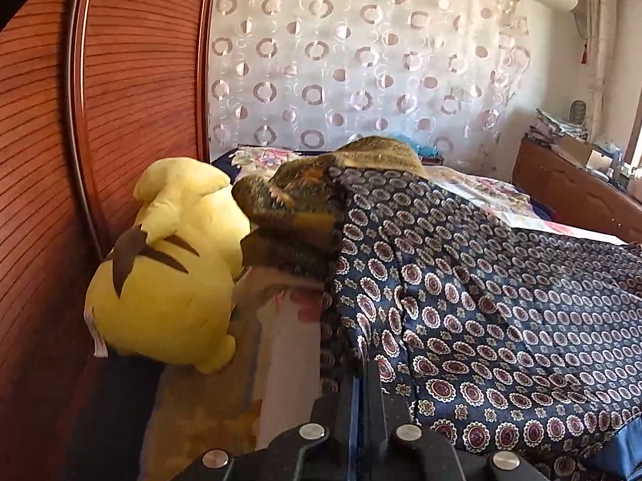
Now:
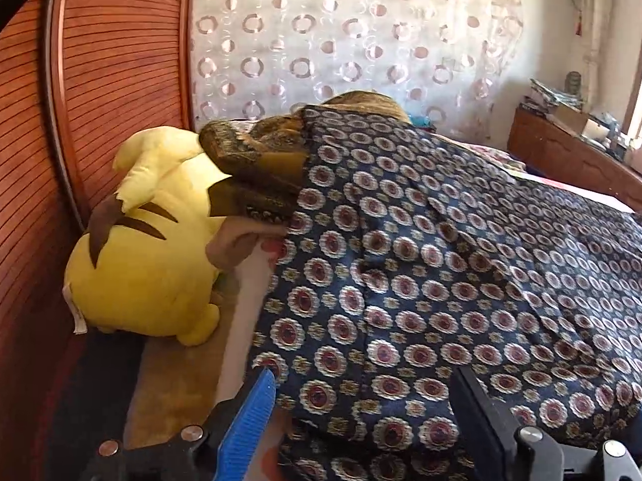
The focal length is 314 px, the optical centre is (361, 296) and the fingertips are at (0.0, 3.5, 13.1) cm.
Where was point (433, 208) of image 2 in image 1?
[449, 254]
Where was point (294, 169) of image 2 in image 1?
[324, 229]
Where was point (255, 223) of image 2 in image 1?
[285, 276]
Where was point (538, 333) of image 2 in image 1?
[534, 367]
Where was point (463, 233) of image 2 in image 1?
[474, 276]
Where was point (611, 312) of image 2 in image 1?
[601, 344]
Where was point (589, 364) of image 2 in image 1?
[578, 393]
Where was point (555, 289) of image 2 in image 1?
[552, 326]
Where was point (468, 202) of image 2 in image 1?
[476, 249]
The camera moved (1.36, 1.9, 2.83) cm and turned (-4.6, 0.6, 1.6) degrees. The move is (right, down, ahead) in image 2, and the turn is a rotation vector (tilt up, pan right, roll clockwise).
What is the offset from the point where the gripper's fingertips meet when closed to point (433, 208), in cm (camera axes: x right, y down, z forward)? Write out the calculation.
Same point in image 1: (449, 254)
Lens distortion: too large to triangulate
Estimated depth ≈ 19.9 cm
Right of the camera ≈ 4.8 cm
Down from the camera ≈ -5.8 cm
From the fingertips = (right, down, depth) − fingertips = (4.8, -5.8, 19.9) − (0.0, 3.5, 13.1) = (4.8, -9.3, 6.8) cm
Between the fingers? no
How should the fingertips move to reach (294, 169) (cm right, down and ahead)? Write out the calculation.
Same point in image 1: (324, 229)
Lens distortion: too large to triangulate
Estimated depth ≈ 19.0 cm
Right of the camera ≈ -4.4 cm
Down from the camera ≈ -8.3 cm
From the fingertips = (right, down, depth) − fingertips = (-4.4, -8.3, 19.0) − (0.0, 3.5, 13.1) = (-4.4, -11.8, 5.9) cm
Between the fingers? no
